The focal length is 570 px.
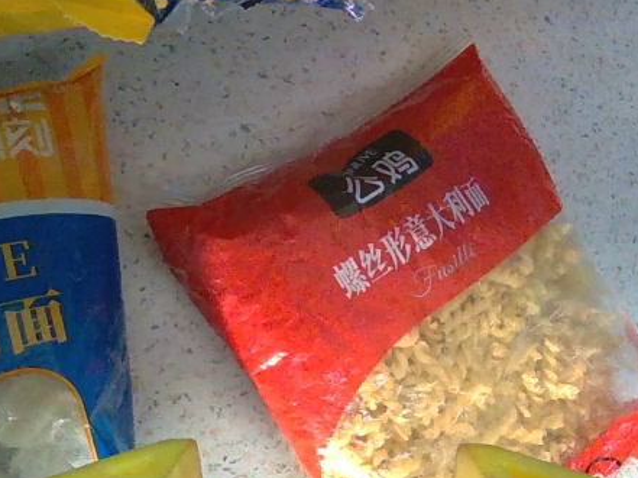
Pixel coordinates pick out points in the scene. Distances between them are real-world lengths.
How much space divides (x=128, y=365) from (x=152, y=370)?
27 mm

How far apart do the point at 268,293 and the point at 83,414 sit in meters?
0.072

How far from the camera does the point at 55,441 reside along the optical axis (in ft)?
0.523

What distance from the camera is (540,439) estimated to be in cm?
23.8

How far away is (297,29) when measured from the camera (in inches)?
10.38

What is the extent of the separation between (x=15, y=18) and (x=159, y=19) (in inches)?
1.43

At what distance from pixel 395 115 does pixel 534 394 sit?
0.134m

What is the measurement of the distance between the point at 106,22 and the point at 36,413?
10.9 centimetres

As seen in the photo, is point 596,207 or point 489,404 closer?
point 489,404

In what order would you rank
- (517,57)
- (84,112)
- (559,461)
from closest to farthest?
(84,112) < (559,461) < (517,57)

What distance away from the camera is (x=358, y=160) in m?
0.225

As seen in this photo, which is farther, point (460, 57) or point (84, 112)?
point (460, 57)

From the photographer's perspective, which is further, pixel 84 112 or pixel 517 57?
pixel 517 57

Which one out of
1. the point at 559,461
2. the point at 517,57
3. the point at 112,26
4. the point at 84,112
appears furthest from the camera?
the point at 517,57

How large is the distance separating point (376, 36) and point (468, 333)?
0.150 meters

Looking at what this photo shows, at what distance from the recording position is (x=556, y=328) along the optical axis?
0.807ft

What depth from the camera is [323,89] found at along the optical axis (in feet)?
0.867

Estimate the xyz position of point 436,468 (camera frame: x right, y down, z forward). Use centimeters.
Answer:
(4.6, 9.0, 21.7)

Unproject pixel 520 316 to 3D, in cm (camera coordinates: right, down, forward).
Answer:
(8.6, 3.3, 23.9)

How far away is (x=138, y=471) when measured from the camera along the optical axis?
77 mm

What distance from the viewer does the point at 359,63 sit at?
27.3 cm

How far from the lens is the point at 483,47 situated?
300 mm

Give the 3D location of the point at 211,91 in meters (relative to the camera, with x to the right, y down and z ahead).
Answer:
(-0.046, -0.063, 0.245)
